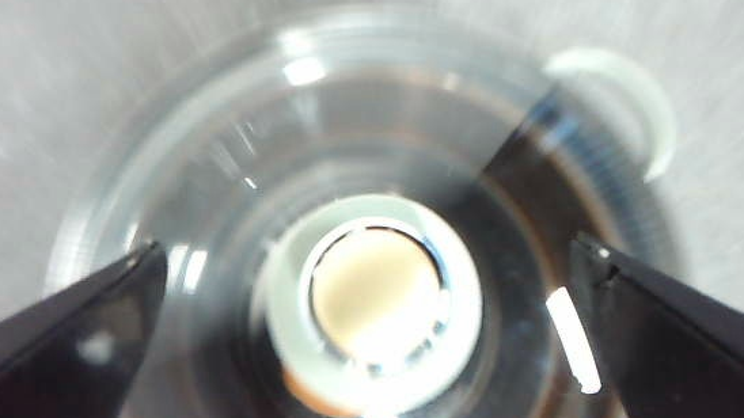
Question: Sweeping the knob at pixel (x=375, y=297) closer to the lid at pixel (x=200, y=160): fingers go on which side of the knob at pixel (x=375, y=297), left or right, in the camera view?
Answer: right

Question: If the screen darkens row by row starting at the bottom, which of the lid at pixel (x=200, y=160) or the knob at pixel (x=375, y=297) goes dark first?
Answer: the knob

Question: Suppose the knob at pixel (x=375, y=297) slid a tiny bit left within the picture. Would its on-screen distance from the lid at pixel (x=200, y=160) grow?
Answer: no

